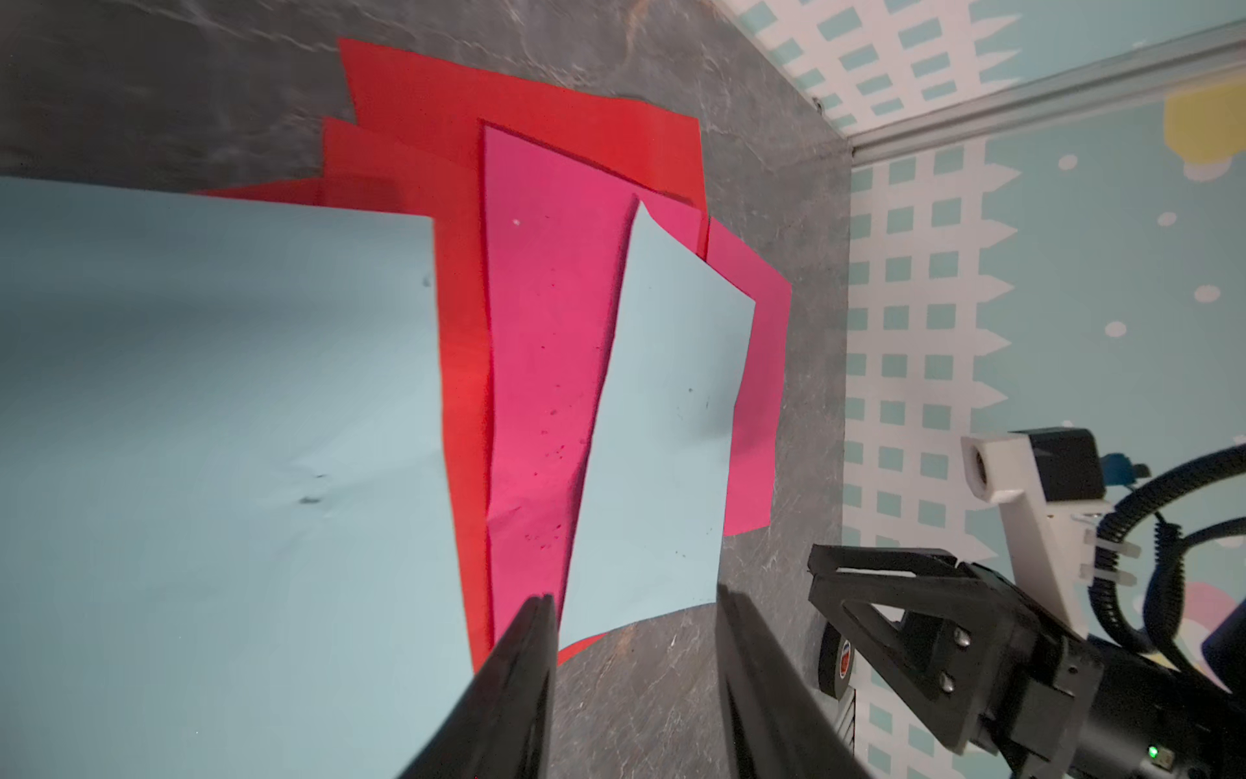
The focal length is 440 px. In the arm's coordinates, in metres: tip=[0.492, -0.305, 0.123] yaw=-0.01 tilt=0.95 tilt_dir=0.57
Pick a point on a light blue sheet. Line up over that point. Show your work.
Light blue sheet: at (646, 547)
Going straight down, the gripper lands at: (422, 524)
Gap right in the image ~ 0.129 m
Gap up in the image ~ -0.044 m
Image right, in the arm's axes = (cos(yaw), sin(yaw)) = (cos(-0.01), sin(-0.01)) = (1.000, -0.010)
Image up, in the arm's axes = (-sin(yaw), cos(yaw)) = (0.010, 1.000)
Move = gap right * image right + gap up * image up = 0.129 * (1.000, -0.010) + (-0.044) * (0.010, 1.000) = (0.129, -0.045) m
Goal = tip + move = (0.492, -0.305) + (0.129, -0.045) = (0.621, -0.350) m
Length of the move = sqrt(0.129**2 + (-0.045)**2) = 0.137 m
Lined up to begin with (within 0.02 m)? 0.137 >= 0.02, so no
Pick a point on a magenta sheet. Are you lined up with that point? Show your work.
Magenta sheet: at (560, 209)
Going straight down, the gripper lands at: (422, 524)
Gap right in the image ~ 0.059 m
Gap up in the image ~ 0.123 m
Image right, in the arm's axes = (cos(yaw), sin(yaw)) = (cos(-0.01), sin(-0.01)) = (1.000, -0.010)
Image up, in the arm's axes = (-sin(yaw), cos(yaw)) = (0.010, 1.000)
Move = gap right * image right + gap up * image up = 0.059 * (1.000, -0.010) + 0.123 * (0.010, 1.000) = (0.060, 0.122) m
Goal = tip + move = (0.492, -0.305) + (0.060, 0.122) = (0.552, -0.183) m
Length of the move = sqrt(0.060**2 + 0.122**2) = 0.136 m
Lined up (within 0.02 m)? 0.136 >= 0.02, so no
